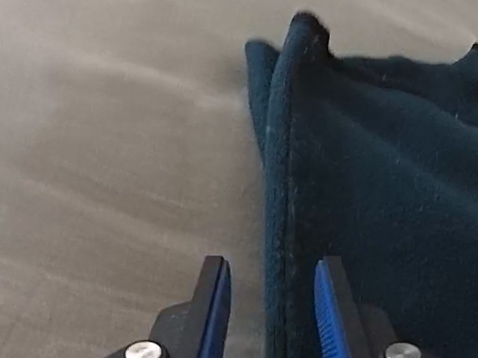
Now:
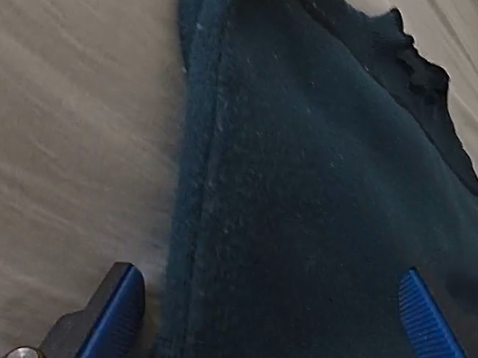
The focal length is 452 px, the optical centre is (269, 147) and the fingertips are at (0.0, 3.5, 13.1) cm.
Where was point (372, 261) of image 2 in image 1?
out of view
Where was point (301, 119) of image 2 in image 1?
[380, 181]
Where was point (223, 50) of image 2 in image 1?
[291, 145]
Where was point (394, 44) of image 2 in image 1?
out of view
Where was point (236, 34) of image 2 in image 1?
[303, 127]
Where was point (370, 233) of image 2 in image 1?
out of view
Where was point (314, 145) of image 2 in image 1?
[396, 199]
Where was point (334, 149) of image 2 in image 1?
[422, 196]
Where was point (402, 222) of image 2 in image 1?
out of view
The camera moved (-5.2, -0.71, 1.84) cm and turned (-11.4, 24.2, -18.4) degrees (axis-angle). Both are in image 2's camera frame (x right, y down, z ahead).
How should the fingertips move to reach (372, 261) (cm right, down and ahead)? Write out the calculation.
In image 1: out of view, so can't triangulate
Estimated depth ≈ 20.7 cm
Right of the camera ≈ 4.9 cm
Down from the camera ≈ 5.4 cm
From the fingertips = (right, down, depth) - fingertips = (4.9, 5.4, 20.7) - (0.0, 3.5, 13.1) = (4.9, 1.9, 7.6) cm
Between the fingers? no
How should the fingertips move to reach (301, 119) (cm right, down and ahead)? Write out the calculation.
In image 1: (380, 181)
Lens distortion: small
Without the rotation = (380, 181) rotated by (11.4, -24.2, 18.4) degrees = (187, 93)
Disparity in x = 187 - 301 = -114 px
Pixels from centre = 187 - 269 = -82 px
Depth = (focal length · move right - pixels from centre · move ahead) / disparity = (452 · (-5.2) - (-82) · 1.84) / (-114) = (-2350.4 - (-150.88)) / (-114) = -2199.52 / (-114) = 19.3 cm
Right of the camera = (x - centre x) · depth / focal length = (301 - 269) · 19.3 / 452 = 1.4 cm
Down from the camera = (y - centre y) · depth / focal length = (119 - 147) · 19.3 / 452 = -1.2 cm
From the fingertips = (right, down, depth) - fingertips = (1.4, -1.2, 19.3) - (0.0, 3.5, 13.1) = (1.4, -4.7, 6.2) cm
Between the fingers? no
